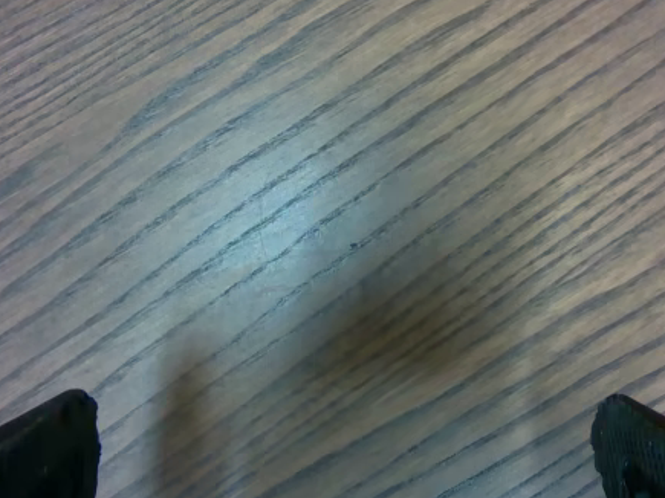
Point 483,187 sits 15 cm from the camera.
Point 415,387 sits 15 cm from the camera.
Point 626,460 sits 8 cm from the camera.
Point 410,165 sits 15 cm from the camera.
